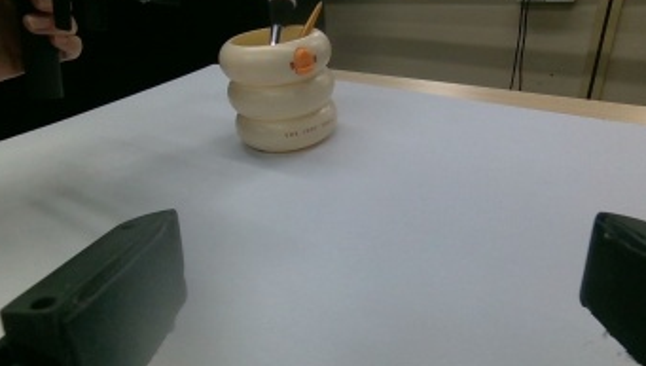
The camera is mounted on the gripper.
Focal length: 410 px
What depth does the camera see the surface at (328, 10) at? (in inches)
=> 68.9in
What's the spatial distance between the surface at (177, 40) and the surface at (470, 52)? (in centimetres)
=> 99.6cm
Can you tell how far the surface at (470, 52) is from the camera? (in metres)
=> 1.486m
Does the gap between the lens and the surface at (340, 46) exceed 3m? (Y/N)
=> N
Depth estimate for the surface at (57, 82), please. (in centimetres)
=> 34.2cm
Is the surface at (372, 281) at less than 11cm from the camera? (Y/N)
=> N
